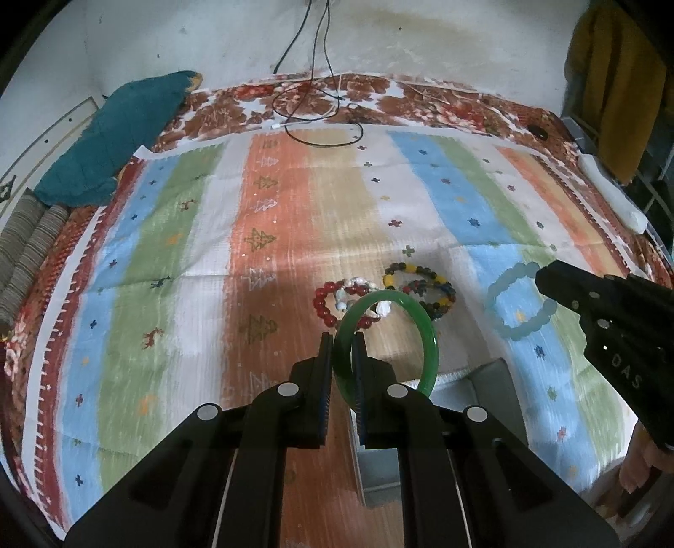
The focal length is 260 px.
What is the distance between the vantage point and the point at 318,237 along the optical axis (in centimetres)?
34.0

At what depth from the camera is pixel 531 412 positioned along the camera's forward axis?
0.667 feet

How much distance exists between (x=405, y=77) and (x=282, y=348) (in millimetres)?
967

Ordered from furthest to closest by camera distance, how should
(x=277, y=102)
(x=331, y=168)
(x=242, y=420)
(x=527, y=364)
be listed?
(x=277, y=102) > (x=331, y=168) > (x=527, y=364) > (x=242, y=420)

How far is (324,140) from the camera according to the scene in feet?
1.639

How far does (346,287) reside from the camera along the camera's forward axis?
0.972 ft

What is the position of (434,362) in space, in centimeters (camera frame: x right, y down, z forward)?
(4.8, 4.4, 12.4)

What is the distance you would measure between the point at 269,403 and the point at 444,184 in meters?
0.475

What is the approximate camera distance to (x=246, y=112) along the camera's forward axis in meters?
0.586

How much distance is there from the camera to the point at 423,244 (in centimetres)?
33.6

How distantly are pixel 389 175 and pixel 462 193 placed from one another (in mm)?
141

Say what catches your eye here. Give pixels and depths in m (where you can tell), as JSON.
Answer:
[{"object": "multicoloured bead bracelet", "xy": [421, 287]}, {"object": "red bead bracelet", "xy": [321, 305]}, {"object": "striped cloth", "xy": [169, 253], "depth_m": 0.312}, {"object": "silver tin", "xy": [485, 380], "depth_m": 0.205}, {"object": "green bangle", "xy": [426, 333]}, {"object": "teal pillow", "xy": [118, 139]}]

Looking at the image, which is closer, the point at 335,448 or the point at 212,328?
the point at 335,448

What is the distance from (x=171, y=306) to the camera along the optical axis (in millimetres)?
264

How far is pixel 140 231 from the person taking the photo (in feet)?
1.113

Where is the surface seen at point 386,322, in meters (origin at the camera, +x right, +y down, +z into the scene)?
(0.049, 0.048, 0.277)

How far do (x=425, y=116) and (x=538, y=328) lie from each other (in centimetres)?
67.0

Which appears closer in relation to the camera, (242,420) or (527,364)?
(242,420)
